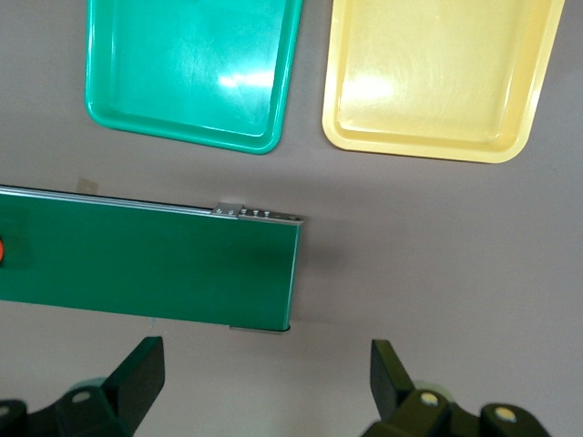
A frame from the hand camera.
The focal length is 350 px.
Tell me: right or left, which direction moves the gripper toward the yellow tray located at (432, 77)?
right
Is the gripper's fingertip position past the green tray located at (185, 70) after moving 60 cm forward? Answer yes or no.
yes
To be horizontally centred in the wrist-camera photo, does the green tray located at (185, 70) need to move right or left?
right
